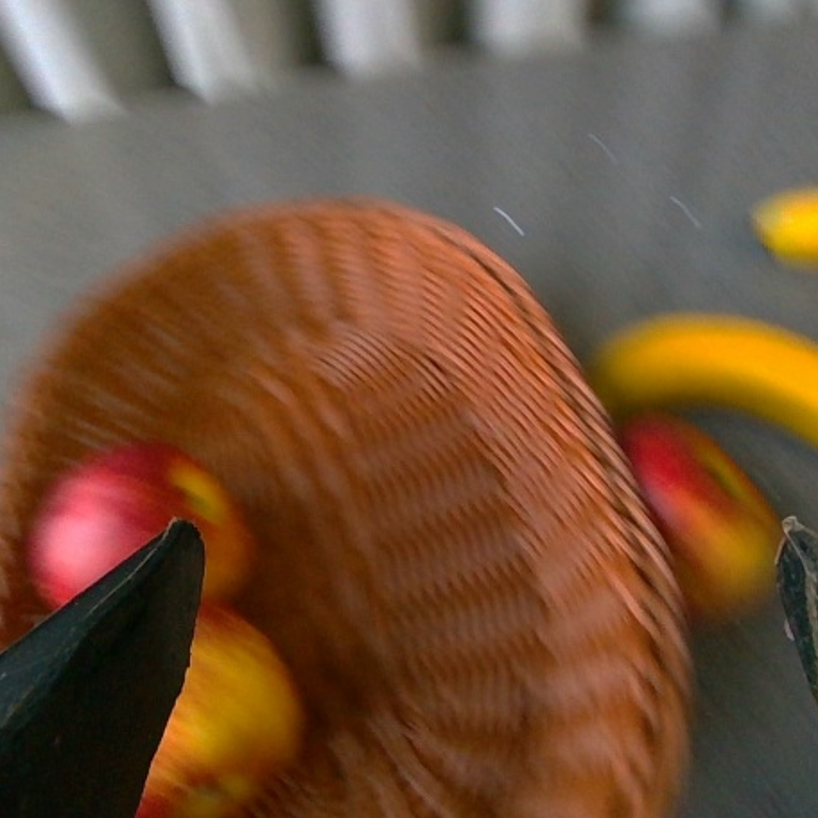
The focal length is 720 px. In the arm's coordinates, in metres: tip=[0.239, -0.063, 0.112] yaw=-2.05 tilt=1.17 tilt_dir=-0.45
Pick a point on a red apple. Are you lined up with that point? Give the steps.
Red apple: pixel (121, 499)
Going straight down, the gripper lands at: (472, 763)
Offset right in the picture ≈ -0.112 m
Offset up in the picture ≈ 0.069 m
Picture right, in the arm's axes = (cos(yaw), sin(yaw)) = (cos(-2.05), sin(-2.05)) = (-0.461, -0.887)
Picture up, in the arm's axes = (-sin(yaw), cos(yaw)) = (0.887, -0.461)
Move = offset right × picture right + offset up × picture up = -0.112 × (-0.461, -0.887) + 0.069 × (0.887, -0.461) = (0.113, 0.068) m
New position = tip + move = (0.239, -0.063) + (0.113, 0.068) = (0.352, 0.005) m
Distance to move = √(0.113² + 0.068²) = 0.132 m
Lined up (within 0.02 m)? 0.132 ≥ 0.02, so no
